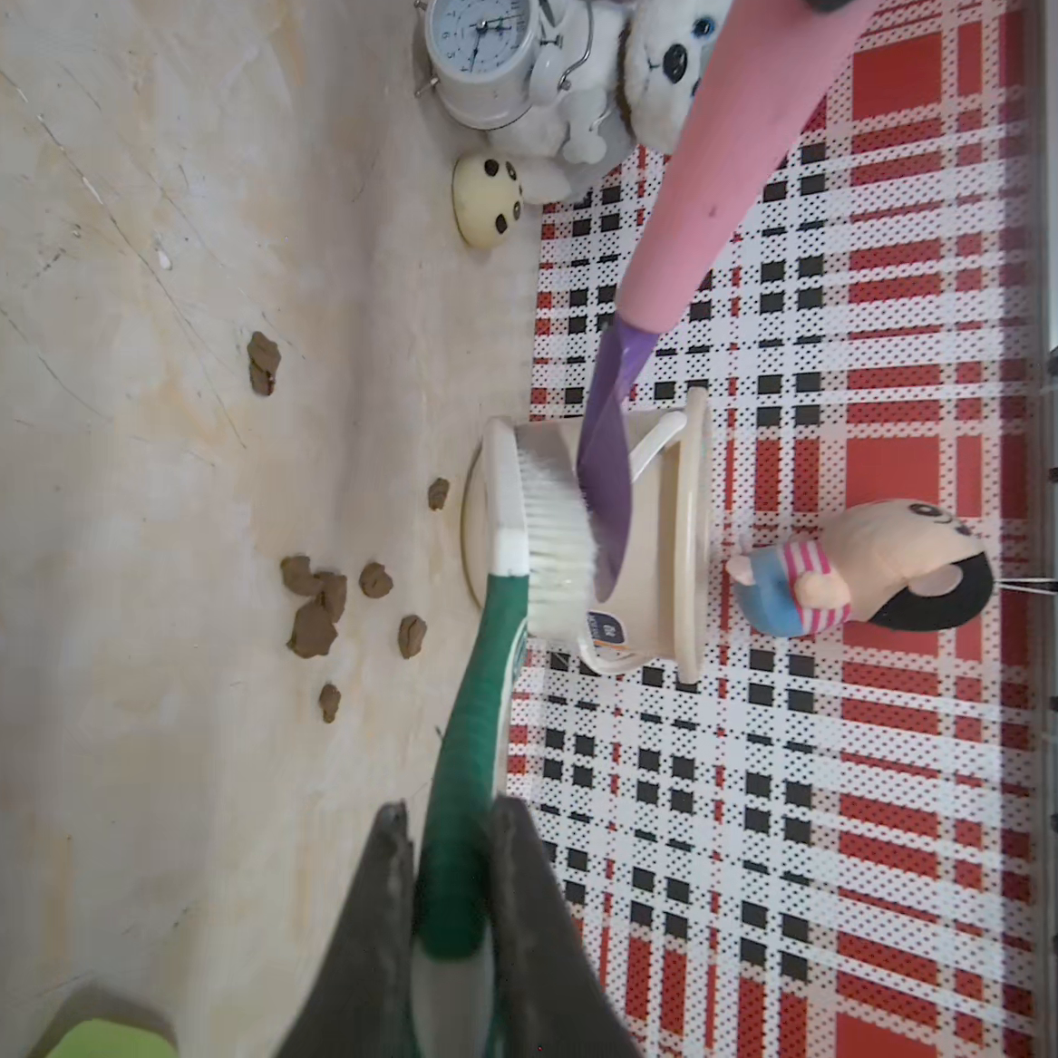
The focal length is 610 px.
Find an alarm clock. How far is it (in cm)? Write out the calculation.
Position in the image: (498, 13)
Edges: (427, 49), (561, 49)
Size in pixels = 561 − 427 = 134 px
Real size ≈ 8.7 cm
Distance from the camera = focal length × real size / size in pixels = 610 × 8.7 / 134 = 39.6 cm
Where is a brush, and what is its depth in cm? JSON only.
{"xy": [540, 530], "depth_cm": 16.2}
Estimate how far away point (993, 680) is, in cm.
50.8
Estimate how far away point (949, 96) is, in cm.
55.9
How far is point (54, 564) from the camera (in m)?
0.211
